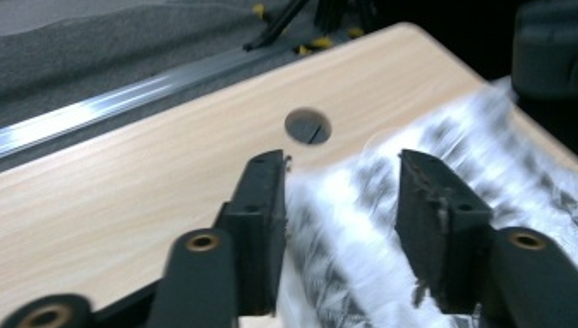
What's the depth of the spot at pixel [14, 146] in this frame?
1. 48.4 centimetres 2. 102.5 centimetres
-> 2.
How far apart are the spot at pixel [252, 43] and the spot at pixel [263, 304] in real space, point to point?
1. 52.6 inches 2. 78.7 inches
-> 1.
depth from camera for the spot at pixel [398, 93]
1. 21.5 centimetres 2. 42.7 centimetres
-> 2.
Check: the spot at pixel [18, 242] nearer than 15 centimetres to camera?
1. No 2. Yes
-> 1.
